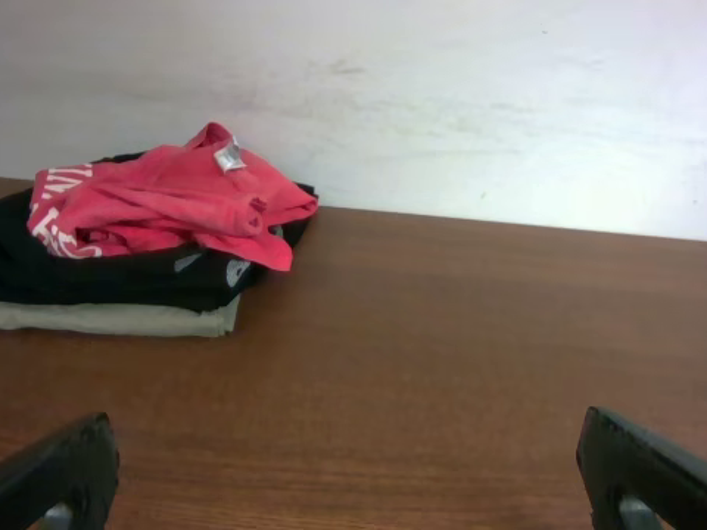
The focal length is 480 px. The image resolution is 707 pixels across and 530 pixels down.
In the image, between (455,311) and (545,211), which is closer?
(455,311)

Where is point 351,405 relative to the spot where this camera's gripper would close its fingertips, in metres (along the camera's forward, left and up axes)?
(0.240, 0.000, -0.065)

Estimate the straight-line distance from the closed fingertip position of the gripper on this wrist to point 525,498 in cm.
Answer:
23.7

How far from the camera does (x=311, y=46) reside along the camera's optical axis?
1.786 ft

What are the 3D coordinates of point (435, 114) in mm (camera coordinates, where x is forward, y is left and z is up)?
(573, -98, 181)

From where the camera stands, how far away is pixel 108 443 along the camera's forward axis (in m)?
0.09

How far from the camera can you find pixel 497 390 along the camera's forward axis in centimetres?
36.0

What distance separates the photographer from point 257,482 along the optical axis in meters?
0.28

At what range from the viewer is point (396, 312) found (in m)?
0.44

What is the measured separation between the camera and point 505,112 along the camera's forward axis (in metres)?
0.57

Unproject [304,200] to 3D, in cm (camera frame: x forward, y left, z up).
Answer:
(48.7, 5.0, 6.5)

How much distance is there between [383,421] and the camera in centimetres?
32.5

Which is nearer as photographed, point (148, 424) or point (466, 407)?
point (148, 424)

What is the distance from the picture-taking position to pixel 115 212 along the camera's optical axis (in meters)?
0.39

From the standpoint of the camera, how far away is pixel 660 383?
0.38m

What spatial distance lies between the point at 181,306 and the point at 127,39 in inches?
14.40

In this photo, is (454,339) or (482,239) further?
(482,239)

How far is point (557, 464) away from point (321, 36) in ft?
1.58

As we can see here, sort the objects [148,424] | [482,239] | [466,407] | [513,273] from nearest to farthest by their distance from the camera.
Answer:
1. [148,424]
2. [466,407]
3. [513,273]
4. [482,239]

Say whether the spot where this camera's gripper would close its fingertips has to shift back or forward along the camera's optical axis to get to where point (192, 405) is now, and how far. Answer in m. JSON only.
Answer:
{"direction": "forward", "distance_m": 0.229}

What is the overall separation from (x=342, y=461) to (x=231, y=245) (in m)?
0.19

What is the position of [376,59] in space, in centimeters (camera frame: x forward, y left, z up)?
(54.7, -2.6, 23.5)

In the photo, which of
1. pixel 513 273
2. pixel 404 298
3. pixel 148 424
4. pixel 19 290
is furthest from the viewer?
pixel 513 273

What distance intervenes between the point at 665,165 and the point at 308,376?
0.52m

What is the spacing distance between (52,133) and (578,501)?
692mm

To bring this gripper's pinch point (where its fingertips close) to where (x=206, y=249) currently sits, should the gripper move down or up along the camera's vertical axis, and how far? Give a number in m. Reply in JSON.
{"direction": "up", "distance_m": 0.046}

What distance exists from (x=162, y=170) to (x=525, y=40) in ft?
1.36
